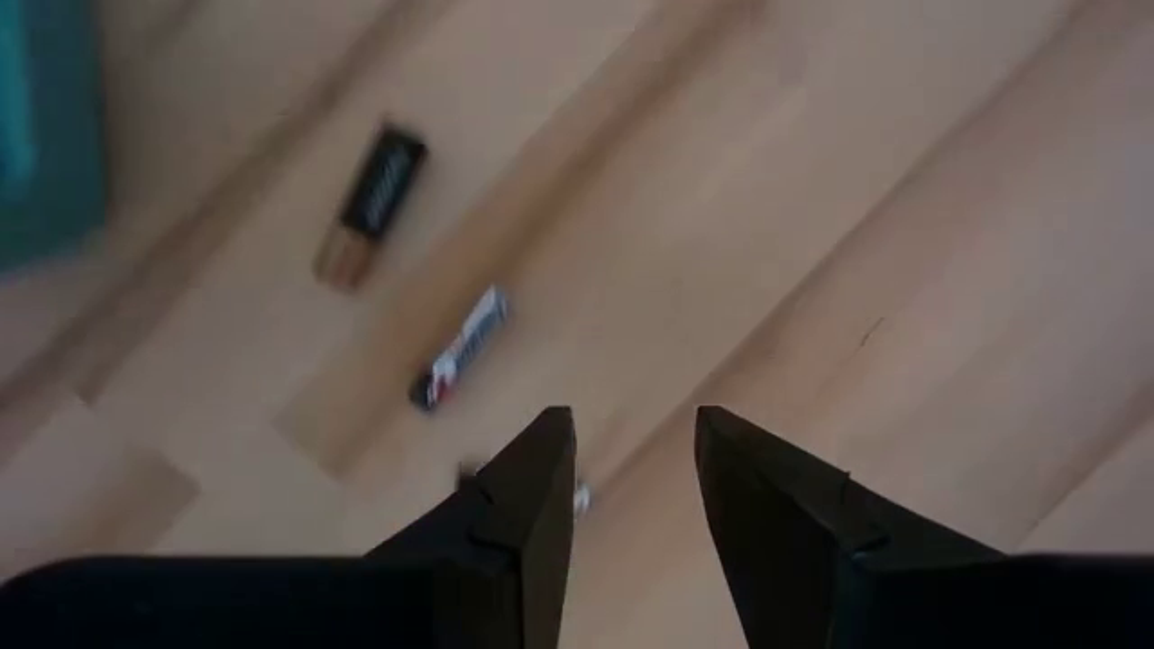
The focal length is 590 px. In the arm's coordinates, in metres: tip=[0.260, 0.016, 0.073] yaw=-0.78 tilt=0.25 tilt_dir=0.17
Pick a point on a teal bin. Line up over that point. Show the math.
Teal bin: at (49, 63)
Spot straight below the gripper: (577, 354)
Gap right in the image: about -0.125 m
Gap up in the image: about 0.076 m
Image right, in the arm's axes = (cos(yaw), sin(yaw)) = (cos(-0.78), sin(-0.78)) = (0.711, -0.703)
Image up, in the arm's axes = (-sin(yaw), cos(yaw)) = (0.703, 0.711)
Move = gap right * image right + gap up * image up = -0.125 * (0.711, -0.703) + 0.076 * (0.703, 0.711) = (-0.035, 0.142) m
Target = tip + move = (0.260, 0.016) + (-0.035, 0.142) = (0.225, 0.158) m
Distance to move = sqrt((-0.035)^2 + 0.142^2) = 0.146 m
Lined up already (within 0.02 m)? 0.146 >= 0.02, so no
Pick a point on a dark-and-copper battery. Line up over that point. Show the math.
Dark-and-copper battery: at (363, 226)
Spot straight below the gripper: (577, 354)
Gap right in the image: about -0.061 m
Gap up in the image: about 0.040 m
Image right, in the arm's axes = (cos(yaw), sin(yaw)) = (cos(-0.78), sin(-0.78)) = (0.711, -0.703)
Image up, in the arm's axes = (-sin(yaw), cos(yaw)) = (0.703, 0.711)
Move = gap right * image right + gap up * image up = -0.061 * (0.711, -0.703) + 0.040 * (0.703, 0.711) = (-0.015, 0.071) m
Target = tip + move = (0.260, 0.016) + (-0.015, 0.071) = (0.245, 0.087) m
Distance to move = sqrt((-0.015)^2 + 0.071^2) = 0.073 m
Lined up already (within 0.02 m)? 0.073 >= 0.02, so no
